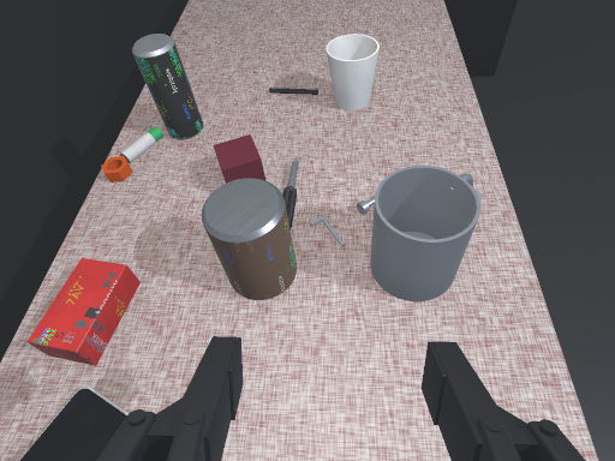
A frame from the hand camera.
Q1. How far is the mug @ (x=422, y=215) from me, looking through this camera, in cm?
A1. Maybe 42.5 centimetres.

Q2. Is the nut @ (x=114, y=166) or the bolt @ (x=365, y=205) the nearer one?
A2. It looks like the bolt is nearer.

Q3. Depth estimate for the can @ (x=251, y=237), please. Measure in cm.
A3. It's roughly 33.2 centimetres from the lens.

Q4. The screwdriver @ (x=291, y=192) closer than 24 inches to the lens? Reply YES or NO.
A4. YES

